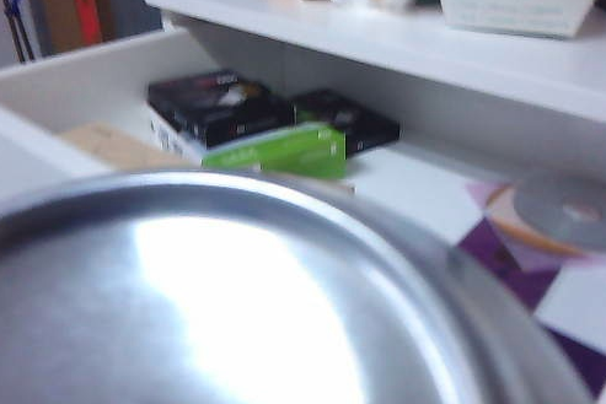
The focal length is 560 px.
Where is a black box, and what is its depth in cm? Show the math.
Location: (365, 129)
Edge pixels: (294, 100), (380, 144)
Size in the image = √((380 - 294)² + (144 - 100)²) = 97 px
Physical size ≈ 11.8 cm
Depth = focal length × physical size / size in the image = 560 × 11.8 / 97 = 68.1 cm
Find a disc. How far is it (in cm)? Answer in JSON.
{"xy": [575, 210], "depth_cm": 51.5}
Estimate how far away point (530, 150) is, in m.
0.548
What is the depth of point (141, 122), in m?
0.612
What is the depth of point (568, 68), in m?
0.409
